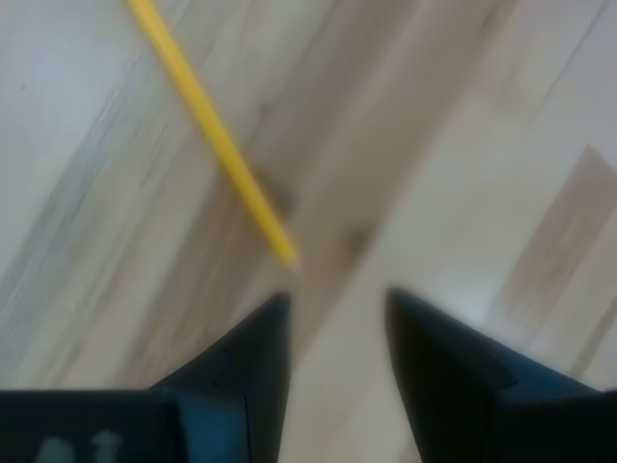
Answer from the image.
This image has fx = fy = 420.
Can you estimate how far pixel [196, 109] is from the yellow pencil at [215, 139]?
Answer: 1.4 centimetres
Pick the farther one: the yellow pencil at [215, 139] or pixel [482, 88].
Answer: pixel [482, 88]
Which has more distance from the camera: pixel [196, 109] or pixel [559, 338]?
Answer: pixel [559, 338]
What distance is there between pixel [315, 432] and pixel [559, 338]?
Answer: 16.6 centimetres
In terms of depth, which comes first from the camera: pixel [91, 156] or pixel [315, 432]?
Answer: pixel [91, 156]
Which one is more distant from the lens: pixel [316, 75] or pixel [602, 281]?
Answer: pixel [602, 281]
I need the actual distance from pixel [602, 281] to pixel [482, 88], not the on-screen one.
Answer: 15.5 centimetres
